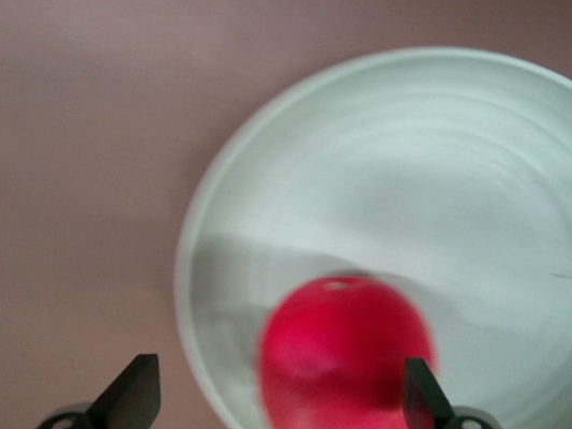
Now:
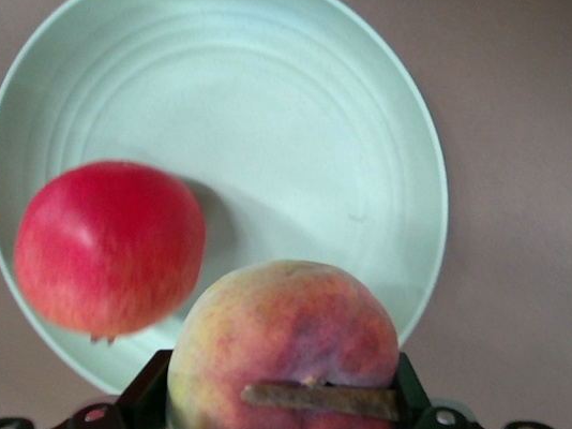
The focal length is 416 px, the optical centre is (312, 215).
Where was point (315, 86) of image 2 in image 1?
[503, 152]
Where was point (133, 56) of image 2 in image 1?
[307, 159]
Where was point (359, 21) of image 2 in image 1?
[562, 84]
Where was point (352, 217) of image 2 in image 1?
[557, 274]
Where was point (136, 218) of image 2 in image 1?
[387, 341]
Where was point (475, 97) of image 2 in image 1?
out of view
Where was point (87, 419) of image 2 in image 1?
on the gripper
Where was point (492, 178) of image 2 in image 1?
out of view
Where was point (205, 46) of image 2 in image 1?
[381, 134]
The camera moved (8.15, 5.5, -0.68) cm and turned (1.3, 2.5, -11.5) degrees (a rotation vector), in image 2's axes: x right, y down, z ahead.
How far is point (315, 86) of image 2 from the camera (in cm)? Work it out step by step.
Match in image 1: (503, 152)
Lens distortion: small
Corrected for the turn = (503, 152) rotated by (-1.3, -2.5, 11.5) degrees = (489, 199)
Shift in x = 489 - 315 = 174 px
Pixels from centre = 489 - 312 = 177 px
Depth = (focal length * move right - pixels from centre * move ahead) / shift = (416 * 8.15 - 177 * (-0.68)) / 174 = (3390.4 - (-120.36)) / 174 = 3510.76 / 174 = 20.2 cm
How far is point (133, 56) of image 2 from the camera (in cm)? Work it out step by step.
Match in image 1: (307, 159)
Lens distortion: small
Corrected for the turn = (307, 159) rotated by (-1.3, -2.5, 11.5) degrees = (299, 167)
Shift in x = 299 - 133 = 166 px
Pixels from centre = 299 - 312 = -13 px
Depth = (focal length * move right - pixels from centre * move ahead) / shift = (416 * 8.15 - (-13) * (-0.68)) / 166 = (3390.4 - 8.84) / 166 = 3381.56 / 166 = 20.4 cm
